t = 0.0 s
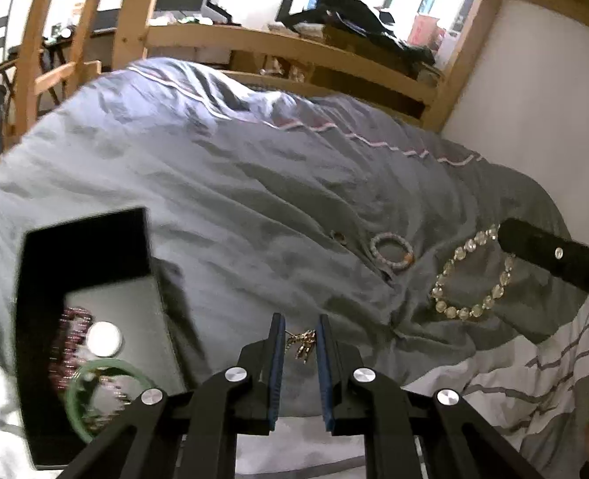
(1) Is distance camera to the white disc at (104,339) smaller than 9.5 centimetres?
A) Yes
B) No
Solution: B
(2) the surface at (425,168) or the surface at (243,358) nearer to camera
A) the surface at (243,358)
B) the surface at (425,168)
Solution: A
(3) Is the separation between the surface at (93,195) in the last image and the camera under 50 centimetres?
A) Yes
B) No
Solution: A
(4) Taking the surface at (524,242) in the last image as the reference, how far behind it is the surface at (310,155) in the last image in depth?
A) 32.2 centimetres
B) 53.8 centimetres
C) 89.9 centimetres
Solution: A
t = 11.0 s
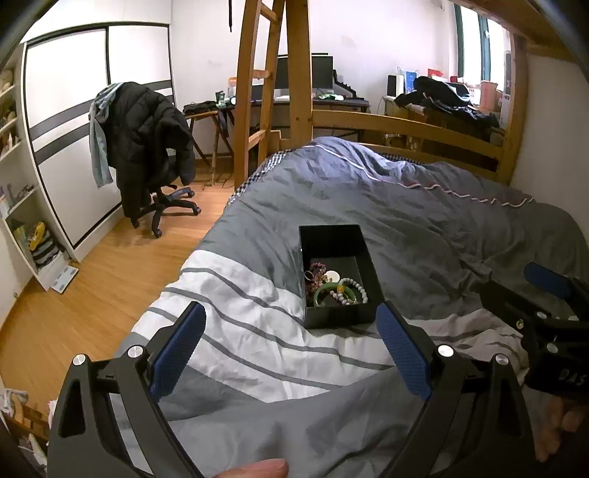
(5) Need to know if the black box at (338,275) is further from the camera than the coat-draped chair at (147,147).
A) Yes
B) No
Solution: B
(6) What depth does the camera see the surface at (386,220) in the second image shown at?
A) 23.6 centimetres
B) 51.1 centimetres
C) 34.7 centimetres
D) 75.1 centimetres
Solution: B
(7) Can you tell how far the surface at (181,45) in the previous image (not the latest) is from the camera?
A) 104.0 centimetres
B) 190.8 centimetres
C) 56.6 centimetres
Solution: C
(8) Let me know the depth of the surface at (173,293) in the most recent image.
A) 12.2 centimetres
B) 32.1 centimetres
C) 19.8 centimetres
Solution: B
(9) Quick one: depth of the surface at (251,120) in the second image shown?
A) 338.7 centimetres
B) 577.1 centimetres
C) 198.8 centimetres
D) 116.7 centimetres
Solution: C
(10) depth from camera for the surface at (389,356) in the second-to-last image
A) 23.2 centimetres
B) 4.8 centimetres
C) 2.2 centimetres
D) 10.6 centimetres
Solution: A
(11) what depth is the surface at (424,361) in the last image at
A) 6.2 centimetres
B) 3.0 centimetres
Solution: A
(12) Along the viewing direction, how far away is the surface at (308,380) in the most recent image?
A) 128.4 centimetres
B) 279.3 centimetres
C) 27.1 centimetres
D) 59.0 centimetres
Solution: C
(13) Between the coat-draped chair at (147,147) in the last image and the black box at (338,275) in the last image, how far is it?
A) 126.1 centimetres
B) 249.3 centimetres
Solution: A
